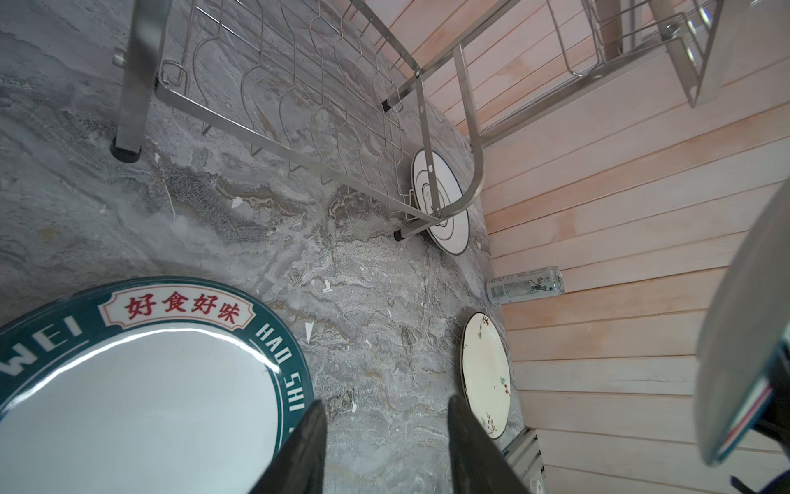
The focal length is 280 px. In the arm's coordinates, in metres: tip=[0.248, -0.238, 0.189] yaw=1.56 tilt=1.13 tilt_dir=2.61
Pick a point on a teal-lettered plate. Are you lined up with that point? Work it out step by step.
Teal-lettered plate: pixel (157, 385)
Where the gripper would land if lowered straight down: (206, 405)
Gap right in the image ≈ -0.032 m
Gap up in the image ≈ 0.012 m
Image right, in the arm's axes = (cos(yaw), sin(yaw)) = (cos(1.56), sin(1.56)) = (0.011, 1.000)
Image up, in the arm's axes = (-sin(yaw), cos(yaw)) = (-1.000, 0.011)
Move = gap right × image right + gap up × image up = -0.032 × (0.011, 1.000) + 0.012 × (-1.000, 0.011) = (-0.012, -0.032) m
Target = tip + move = (0.248, -0.238) + (-0.012, -0.032) = (0.236, -0.270) m
Distance to move = √((-0.012)² + (-0.032)²) = 0.034 m
Lined up (within 0.02 m)? 0.034 ≥ 0.02, so no
